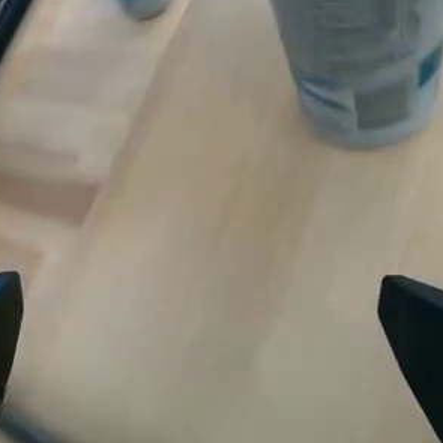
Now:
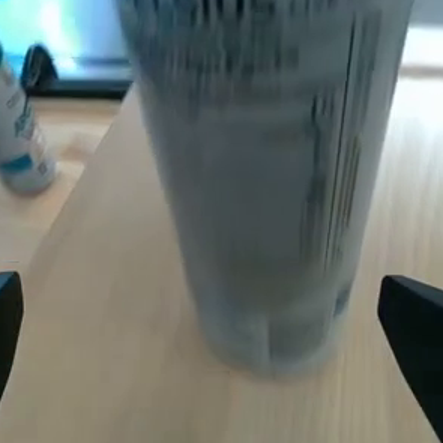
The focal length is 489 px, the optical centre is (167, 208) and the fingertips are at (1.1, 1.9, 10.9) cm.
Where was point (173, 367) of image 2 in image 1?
[276, 145]
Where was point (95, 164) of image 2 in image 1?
out of view
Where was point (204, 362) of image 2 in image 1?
[303, 138]
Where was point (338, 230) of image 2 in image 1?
out of view
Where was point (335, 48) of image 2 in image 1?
out of view
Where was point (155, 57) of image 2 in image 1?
out of view
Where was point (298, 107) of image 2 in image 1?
out of view
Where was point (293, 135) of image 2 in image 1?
out of view
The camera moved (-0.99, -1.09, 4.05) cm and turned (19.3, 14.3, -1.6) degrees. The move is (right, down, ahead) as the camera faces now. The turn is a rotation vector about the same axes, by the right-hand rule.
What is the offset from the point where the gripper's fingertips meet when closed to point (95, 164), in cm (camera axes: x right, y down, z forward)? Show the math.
Same point in image 1: out of view, so can't triangulate
Depth ~ 27.4 cm
Right of the camera = (x - centre x) * depth / focal length = (95 - 167) * 27.4 / 489 = -4.0 cm
Down from the camera = (y - centre y) * depth / focal length = (164 - 208) * 27.4 / 489 = -2.5 cm
From the fingertips = (right, down, depth) - fingertips = (-4.0, -2.5, 27.4) - (1.1, 1.9, 10.9) = (-5.1, -4.4, 16.5) cm
Between the fingers? no
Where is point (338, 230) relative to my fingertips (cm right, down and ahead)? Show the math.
Same point in image 1: out of view, so can't triangulate
Depth ~ 12.9 cm
Right of the camera = (x - centre x) * depth / focal length = (338 - 167) * 12.9 / 489 = 4.5 cm
Down from the camera = (y - centre y) * depth / focal length = (230 - 208) * 12.9 / 489 = 0.6 cm
From the fingertips = (right, down, depth) - fingertips = (4.5, 0.6, 12.9) - (1.1, 1.9, 10.9) = (3.4, -1.3, 2.0) cm
Between the fingers? no
